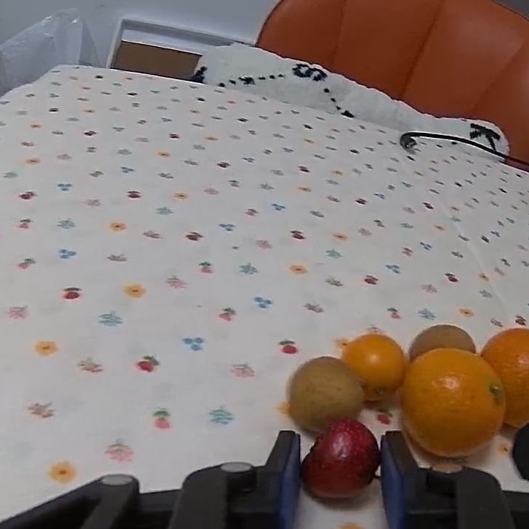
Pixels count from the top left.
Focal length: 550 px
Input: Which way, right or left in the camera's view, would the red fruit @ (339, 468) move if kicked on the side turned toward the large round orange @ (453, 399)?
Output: Left
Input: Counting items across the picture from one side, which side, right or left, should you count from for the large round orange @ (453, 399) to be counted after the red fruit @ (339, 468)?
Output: Left
